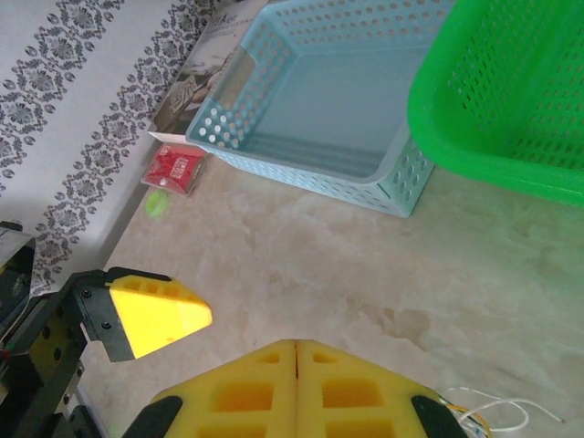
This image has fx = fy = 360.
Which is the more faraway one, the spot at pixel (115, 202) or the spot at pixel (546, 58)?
Of the spot at pixel (115, 202) and the spot at pixel (546, 58), the more distant from the viewpoint is the spot at pixel (115, 202).
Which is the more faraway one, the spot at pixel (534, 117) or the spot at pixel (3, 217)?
Of the spot at pixel (534, 117) and the spot at pixel (3, 217), the more distant from the viewpoint is the spot at pixel (3, 217).
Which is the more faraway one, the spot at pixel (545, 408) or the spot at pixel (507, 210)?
Of the spot at pixel (545, 408) and the spot at pixel (507, 210), the more distant from the viewpoint is the spot at pixel (507, 210).
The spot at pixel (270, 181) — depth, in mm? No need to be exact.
Along the camera's viewing axis, the spot at pixel (270, 181) is 445mm out.
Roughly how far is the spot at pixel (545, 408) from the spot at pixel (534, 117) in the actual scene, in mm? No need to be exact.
Straight-line distance, the spot at pixel (545, 408) to the spot at pixel (534, 117): 208mm.
